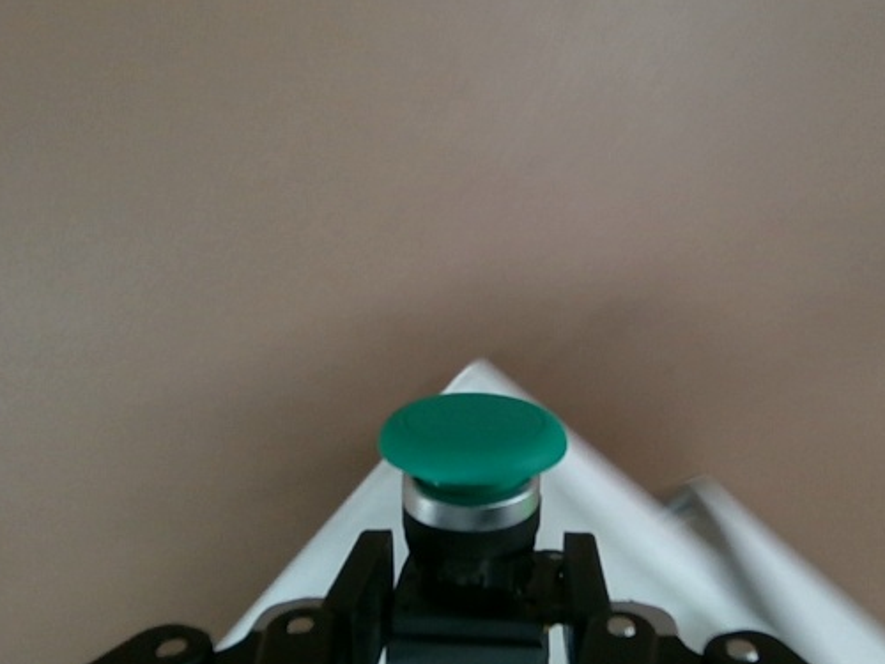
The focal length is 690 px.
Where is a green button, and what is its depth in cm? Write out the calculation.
Position in the image: (473, 445)
Edges: (379, 447), (565, 447)
Apparent span = 565 − 379 = 186 px
Real span ≈ 4.0 cm
Distance from the camera = focal length × real span / apparent span = 690 × 4.0 / 186 = 14.8 cm
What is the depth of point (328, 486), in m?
0.381
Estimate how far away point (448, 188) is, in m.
0.351
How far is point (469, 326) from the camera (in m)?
0.365
